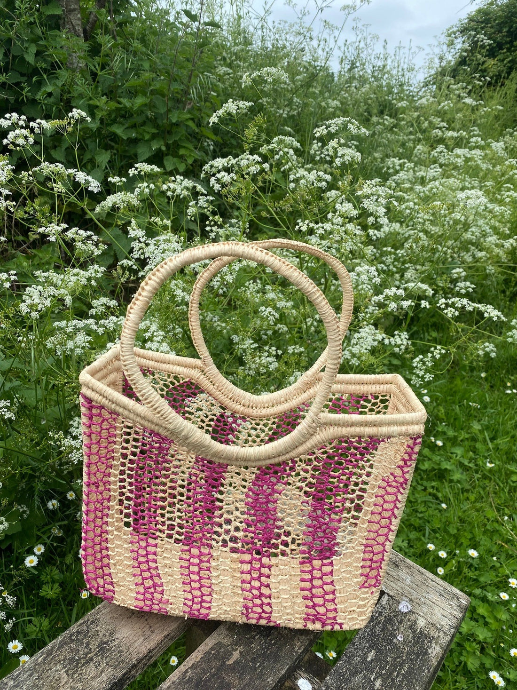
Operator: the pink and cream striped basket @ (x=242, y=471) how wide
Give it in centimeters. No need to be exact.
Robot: 34
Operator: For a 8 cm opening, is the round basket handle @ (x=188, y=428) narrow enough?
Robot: No.
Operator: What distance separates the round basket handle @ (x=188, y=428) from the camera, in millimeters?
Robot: 613
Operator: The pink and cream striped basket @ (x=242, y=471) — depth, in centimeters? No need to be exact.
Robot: 66
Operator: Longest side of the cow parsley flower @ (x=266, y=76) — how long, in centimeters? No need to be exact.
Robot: 8
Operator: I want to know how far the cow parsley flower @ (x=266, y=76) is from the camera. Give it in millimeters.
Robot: 1193
